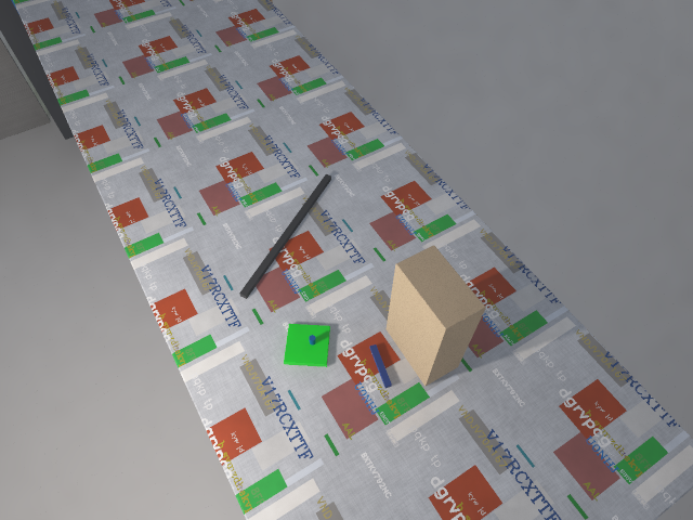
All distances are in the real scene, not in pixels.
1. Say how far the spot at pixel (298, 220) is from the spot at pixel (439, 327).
0.374 meters
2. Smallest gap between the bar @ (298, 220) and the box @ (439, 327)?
0.215 meters
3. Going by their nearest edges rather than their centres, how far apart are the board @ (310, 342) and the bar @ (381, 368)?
0.060 meters
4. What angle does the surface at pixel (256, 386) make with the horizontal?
0 degrees
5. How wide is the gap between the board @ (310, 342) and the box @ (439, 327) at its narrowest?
0.084 meters
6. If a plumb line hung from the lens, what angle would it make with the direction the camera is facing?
34 degrees
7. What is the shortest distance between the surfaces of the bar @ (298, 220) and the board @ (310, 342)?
0.083 meters
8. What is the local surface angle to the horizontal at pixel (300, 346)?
0 degrees
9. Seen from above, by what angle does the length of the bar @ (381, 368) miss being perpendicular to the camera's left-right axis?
19 degrees
